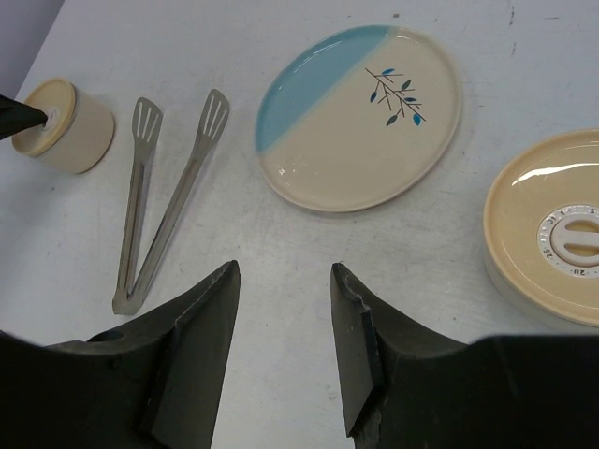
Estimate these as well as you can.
How far off is point (584, 332) from whoever took this picture? I need it in centimeters. -> 24.4 centimetres
Depth of point (324, 390) from the viewer? I need it in centimeters. -> 30.2 centimetres
Taking 70 centimetres as the threshold, is point (293, 195) beyond it from the camera? -> nope
what depth is point (416, 264) at
I need it in centimeters. -> 30.3 centimetres
is point (477, 181) more distant from the lens than point (568, 224) -> yep
How far off is point (568, 224) from point (477, 181)? I need it in centimeters. -> 10.2 centimetres
Looking at this photo, what's the depth of point (51, 271)? I need it in centimeters. -> 49.3 centimetres
